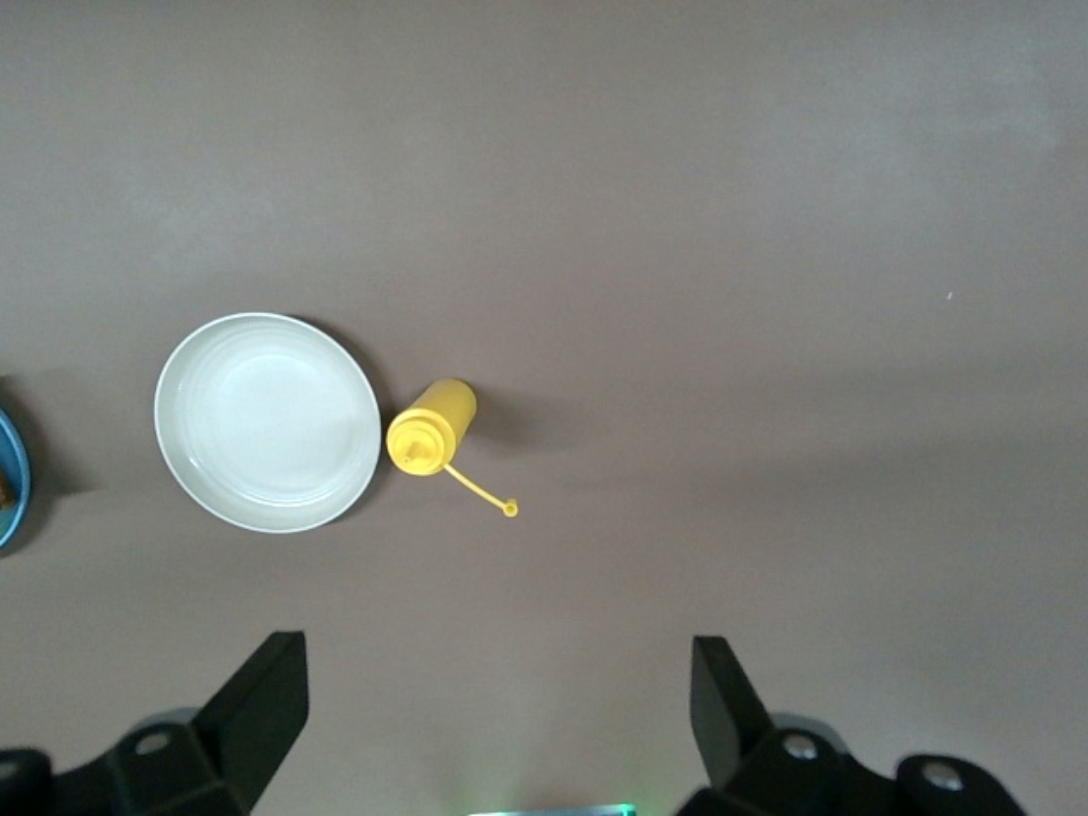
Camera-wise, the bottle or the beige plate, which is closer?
the bottle
